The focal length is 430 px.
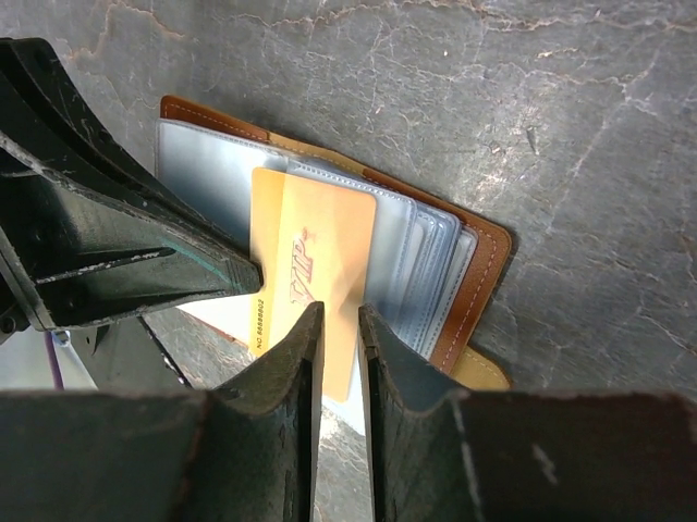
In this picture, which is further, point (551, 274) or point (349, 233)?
point (349, 233)

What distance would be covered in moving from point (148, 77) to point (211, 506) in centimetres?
25.5

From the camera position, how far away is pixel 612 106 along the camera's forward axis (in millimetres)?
107

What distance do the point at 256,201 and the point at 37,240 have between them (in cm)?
8.0

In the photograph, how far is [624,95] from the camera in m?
0.105

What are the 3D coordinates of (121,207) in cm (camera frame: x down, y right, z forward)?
(-2.0, -8.0, 15.1)

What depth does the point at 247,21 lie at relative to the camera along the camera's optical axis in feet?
0.590

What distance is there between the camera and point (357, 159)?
0.159m

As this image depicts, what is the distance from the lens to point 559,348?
0.127 meters

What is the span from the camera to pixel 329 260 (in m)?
0.158

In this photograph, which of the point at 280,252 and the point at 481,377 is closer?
the point at 481,377

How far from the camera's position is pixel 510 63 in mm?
120

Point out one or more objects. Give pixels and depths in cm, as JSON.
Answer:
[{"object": "orange-gold credit card", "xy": [316, 245], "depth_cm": 15.9}]

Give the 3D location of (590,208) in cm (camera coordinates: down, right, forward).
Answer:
(-1.5, 6.6, 11.5)

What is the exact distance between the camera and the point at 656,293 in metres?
0.109

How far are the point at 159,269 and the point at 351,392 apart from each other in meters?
0.090

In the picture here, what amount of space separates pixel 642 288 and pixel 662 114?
0.043 metres
